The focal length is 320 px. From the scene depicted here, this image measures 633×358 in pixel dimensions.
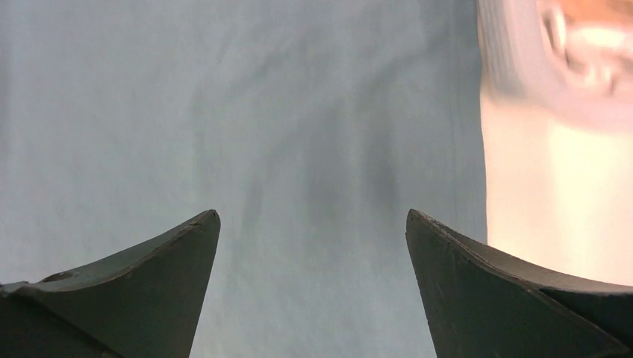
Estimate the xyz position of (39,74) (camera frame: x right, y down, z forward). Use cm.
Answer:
(-23.4, -9.0, 27.1)

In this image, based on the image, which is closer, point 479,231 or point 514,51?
point 514,51

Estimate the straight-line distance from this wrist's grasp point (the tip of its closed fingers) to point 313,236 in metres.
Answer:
0.102

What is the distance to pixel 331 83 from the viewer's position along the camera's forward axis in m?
0.257

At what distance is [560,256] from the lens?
0.238 m

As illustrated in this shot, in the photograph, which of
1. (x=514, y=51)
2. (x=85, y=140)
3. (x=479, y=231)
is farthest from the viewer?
(x=85, y=140)

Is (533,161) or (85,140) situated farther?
(85,140)

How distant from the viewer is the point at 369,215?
0.812 ft

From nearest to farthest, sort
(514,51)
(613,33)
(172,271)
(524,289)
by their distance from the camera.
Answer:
(524,289), (172,271), (514,51), (613,33)

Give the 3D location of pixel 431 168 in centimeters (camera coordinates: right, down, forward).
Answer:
(8.9, -0.9, 24.8)

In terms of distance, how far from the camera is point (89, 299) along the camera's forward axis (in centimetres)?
6.4

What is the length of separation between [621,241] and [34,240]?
455 millimetres

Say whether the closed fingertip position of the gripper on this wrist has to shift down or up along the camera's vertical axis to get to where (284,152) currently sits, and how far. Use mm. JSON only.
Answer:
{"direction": "up", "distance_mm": 39}

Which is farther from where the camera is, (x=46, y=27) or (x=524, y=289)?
(x=46, y=27)

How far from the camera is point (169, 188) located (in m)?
0.258

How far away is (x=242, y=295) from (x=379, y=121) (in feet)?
0.563

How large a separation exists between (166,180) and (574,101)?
0.271 metres

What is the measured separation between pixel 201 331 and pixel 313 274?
98mm

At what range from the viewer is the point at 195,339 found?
0.811ft

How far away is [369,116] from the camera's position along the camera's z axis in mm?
253

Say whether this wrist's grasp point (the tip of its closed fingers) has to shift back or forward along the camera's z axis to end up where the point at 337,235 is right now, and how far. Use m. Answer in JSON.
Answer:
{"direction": "forward", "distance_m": 0.098}

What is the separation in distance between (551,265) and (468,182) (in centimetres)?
8.6

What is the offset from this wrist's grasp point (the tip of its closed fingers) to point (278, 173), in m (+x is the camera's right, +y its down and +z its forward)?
(-0.028, -0.023, 0.104)

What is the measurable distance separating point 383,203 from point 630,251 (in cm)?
18.3

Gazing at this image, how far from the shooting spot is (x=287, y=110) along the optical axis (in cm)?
25.7

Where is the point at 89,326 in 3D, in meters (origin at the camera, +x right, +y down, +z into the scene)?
(-0.046, 0.030, 0.065)

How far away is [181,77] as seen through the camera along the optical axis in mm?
264
